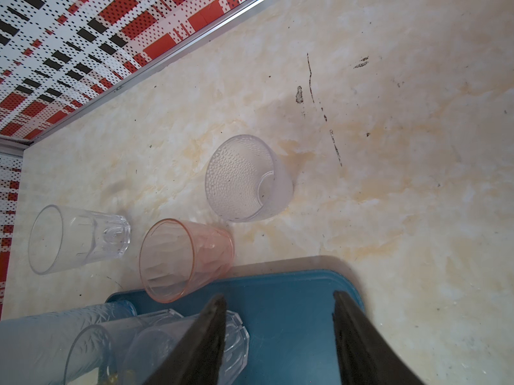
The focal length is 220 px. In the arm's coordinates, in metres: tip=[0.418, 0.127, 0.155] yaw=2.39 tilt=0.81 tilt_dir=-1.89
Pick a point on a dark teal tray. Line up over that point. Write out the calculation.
Dark teal tray: pixel (282, 303)
Going straight down, the gripper lands at: (332, 277)
Offset right in the image ≈ -0.055 m
Offset up in the image ≈ -0.029 m
Image right, in the arm's axes = (cos(yaw), sin(yaw)) = (cos(2.39), sin(2.39)) = (-0.731, 0.683)
Image up, in the arm's axes = (-sin(yaw), cos(yaw)) = (-0.683, -0.731)
Move = offset right · image right + offset up · image up = -0.055 · (-0.731, 0.683) + (-0.029) · (-0.683, -0.731) = (0.060, -0.016) m
New position = tip + move = (0.418, 0.127) + (0.060, -0.016) = (0.478, 0.111) m
Distance to move = √(0.060² + (-0.016)²) = 0.062 m
Already lined up (within 0.02 m)? 0.062 ≥ 0.02, so no
